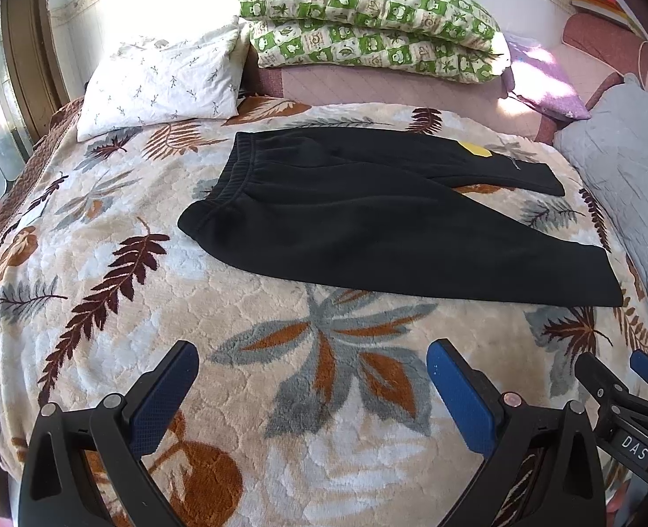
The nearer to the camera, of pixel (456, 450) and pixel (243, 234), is pixel (456, 450).
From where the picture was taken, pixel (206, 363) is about 6.6 inches away.
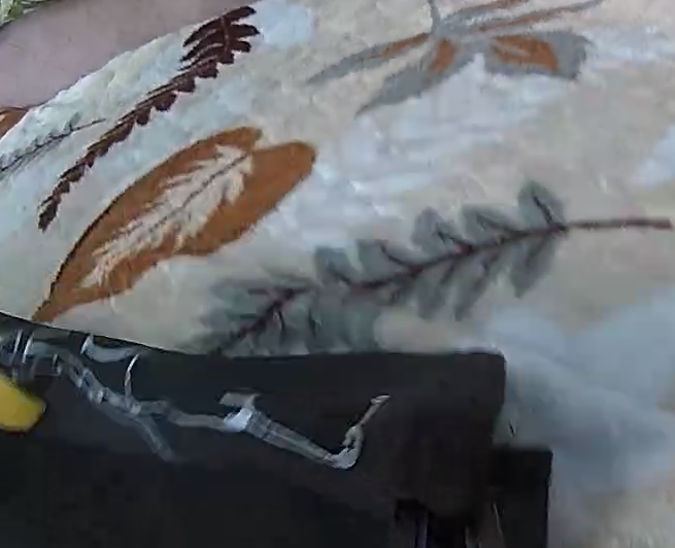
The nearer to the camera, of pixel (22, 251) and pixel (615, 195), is pixel (615, 195).
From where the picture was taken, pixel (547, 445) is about 6.9 inches away.
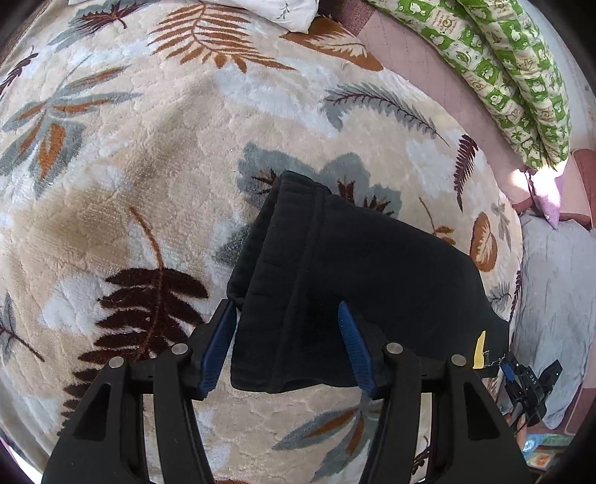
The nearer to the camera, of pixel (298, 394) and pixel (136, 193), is pixel (136, 193).
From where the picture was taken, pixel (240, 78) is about 6.1 inches away.
